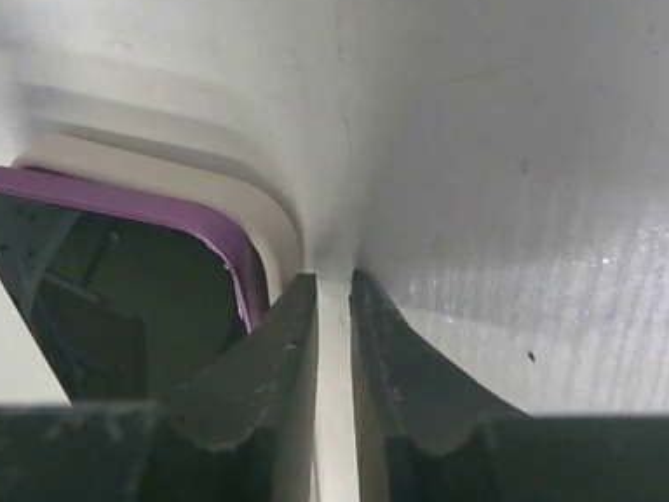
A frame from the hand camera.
What distance is the surface at (33, 63) from the camera at? -> About 15.3 cm
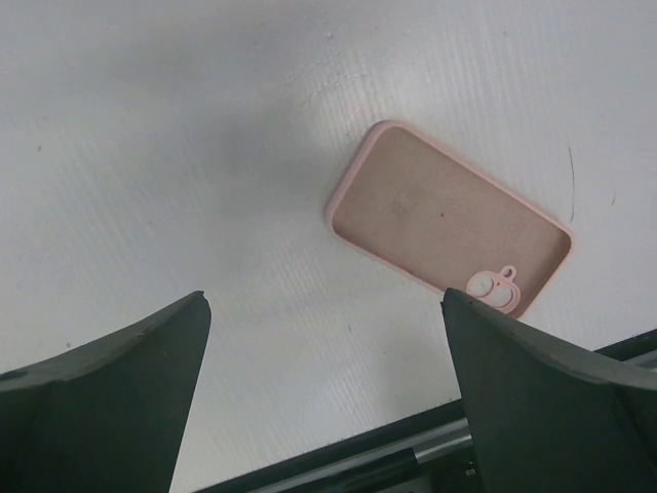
What distance is the surface at (468, 118) from the camera at? -> About 22.6 cm
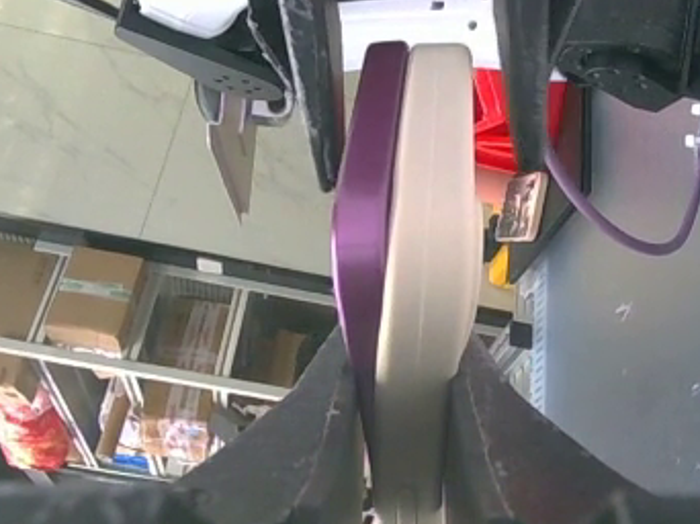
What distance is the surface at (666, 449) from the camera at? -> About 49.9 cm
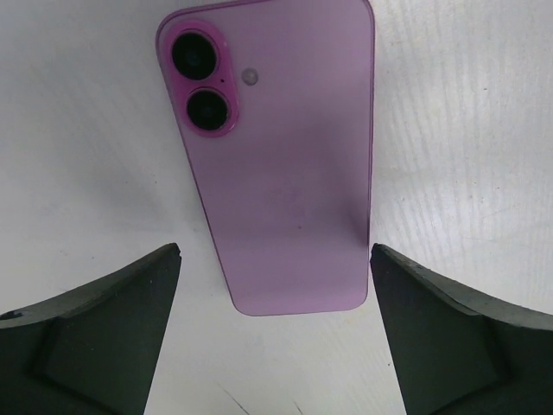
What distance is the surface at (301, 289) from the camera at? -> About 17.6 cm
